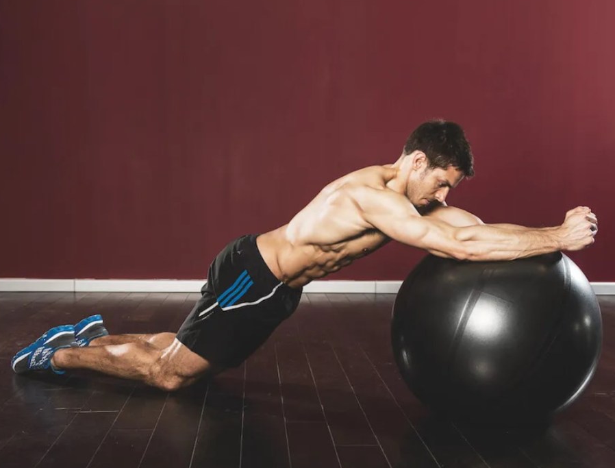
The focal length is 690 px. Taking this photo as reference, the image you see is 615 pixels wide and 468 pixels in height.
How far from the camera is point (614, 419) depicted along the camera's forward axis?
100 inches

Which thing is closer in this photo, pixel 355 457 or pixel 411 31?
pixel 355 457

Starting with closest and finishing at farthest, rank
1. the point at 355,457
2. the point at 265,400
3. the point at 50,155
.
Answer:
1. the point at 355,457
2. the point at 265,400
3. the point at 50,155

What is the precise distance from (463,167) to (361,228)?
443mm

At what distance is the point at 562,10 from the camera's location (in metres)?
5.60

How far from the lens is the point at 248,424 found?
8.06 feet

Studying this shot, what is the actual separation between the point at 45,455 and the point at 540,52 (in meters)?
4.92

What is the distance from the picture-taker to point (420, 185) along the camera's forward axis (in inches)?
103

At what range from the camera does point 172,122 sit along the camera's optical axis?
543 cm

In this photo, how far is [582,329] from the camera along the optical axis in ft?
7.16

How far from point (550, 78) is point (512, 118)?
18.2 inches

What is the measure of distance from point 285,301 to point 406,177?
0.69m

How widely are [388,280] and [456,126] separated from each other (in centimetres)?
316

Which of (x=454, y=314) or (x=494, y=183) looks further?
(x=494, y=183)

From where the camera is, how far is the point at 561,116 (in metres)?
5.66

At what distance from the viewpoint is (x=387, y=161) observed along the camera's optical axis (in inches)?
220

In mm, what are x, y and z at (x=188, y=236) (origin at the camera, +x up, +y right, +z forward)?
(-22, -944, 5482)

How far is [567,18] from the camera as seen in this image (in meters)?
5.60

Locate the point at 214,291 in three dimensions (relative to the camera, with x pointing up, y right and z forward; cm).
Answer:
(-23, -38, 280)

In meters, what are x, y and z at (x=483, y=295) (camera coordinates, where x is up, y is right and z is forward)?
(-0.19, 0.56, 2.16)

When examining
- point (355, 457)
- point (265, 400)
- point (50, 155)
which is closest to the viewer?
point (355, 457)

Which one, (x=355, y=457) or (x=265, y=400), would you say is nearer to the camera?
(x=355, y=457)

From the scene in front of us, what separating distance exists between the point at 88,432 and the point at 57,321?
2.05 m
